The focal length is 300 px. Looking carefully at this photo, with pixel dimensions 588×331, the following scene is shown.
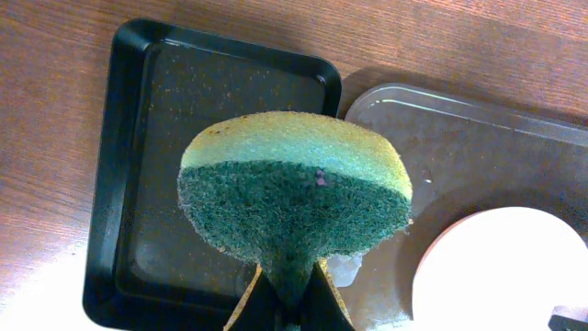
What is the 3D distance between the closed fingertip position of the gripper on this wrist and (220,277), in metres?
0.24

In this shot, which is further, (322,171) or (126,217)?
(126,217)

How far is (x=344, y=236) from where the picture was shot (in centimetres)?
7.8

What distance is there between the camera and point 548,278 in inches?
12.47

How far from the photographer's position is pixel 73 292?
1.002ft

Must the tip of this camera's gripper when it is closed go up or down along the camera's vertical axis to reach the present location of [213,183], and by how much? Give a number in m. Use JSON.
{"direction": "up", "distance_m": 0.030}

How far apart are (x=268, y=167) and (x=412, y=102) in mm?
261

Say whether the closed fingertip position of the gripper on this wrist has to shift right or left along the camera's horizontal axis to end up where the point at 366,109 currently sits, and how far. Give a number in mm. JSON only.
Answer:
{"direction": "right", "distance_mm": 71}

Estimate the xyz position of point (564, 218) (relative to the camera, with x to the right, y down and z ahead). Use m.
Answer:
(0.290, 0.056, 0.317)

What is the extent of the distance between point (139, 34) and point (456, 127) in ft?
1.01

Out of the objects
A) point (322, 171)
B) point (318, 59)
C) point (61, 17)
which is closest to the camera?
point (322, 171)

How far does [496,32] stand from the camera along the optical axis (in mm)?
288

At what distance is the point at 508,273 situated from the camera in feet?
1.04

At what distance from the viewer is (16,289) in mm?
302

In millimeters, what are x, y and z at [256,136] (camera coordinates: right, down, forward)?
(-9, -7, 73)

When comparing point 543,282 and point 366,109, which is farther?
point 543,282

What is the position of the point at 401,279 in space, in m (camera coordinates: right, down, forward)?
(0.114, 0.121, 0.319)

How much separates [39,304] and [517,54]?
21.52 inches

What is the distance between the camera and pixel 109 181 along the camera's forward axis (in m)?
0.26

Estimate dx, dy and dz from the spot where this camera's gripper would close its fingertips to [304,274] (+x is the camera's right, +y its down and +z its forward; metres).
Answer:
(0.004, -0.006, -0.019)

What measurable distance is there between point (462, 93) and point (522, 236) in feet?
0.53

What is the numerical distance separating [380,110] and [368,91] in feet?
0.09

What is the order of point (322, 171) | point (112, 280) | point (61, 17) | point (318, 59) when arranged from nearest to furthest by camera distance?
point (322, 171) → point (318, 59) → point (61, 17) → point (112, 280)

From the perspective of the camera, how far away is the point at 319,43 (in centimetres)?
28.2

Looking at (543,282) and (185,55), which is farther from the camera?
(543,282)

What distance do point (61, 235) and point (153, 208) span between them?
9.9 centimetres

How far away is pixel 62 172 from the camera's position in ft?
0.94
